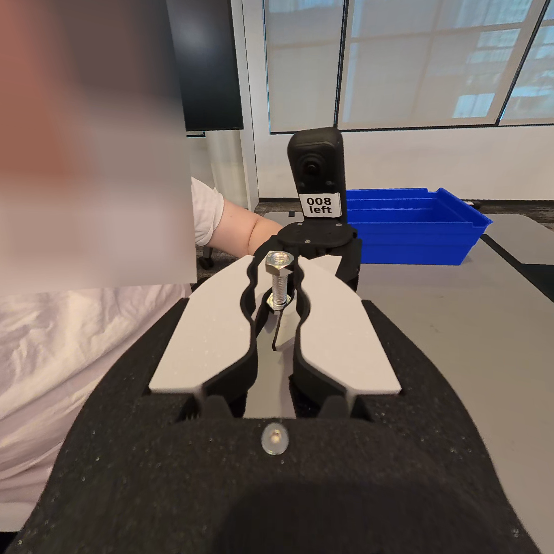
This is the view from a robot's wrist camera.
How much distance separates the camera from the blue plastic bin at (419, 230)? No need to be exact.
0.4m

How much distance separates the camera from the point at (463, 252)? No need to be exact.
0.5m

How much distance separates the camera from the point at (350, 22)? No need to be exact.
2.0m

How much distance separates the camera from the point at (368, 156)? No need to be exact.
2.5m

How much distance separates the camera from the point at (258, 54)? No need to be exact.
2.2m

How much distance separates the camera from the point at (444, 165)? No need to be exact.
2.5m

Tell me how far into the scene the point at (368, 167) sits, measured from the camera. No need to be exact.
2.6m

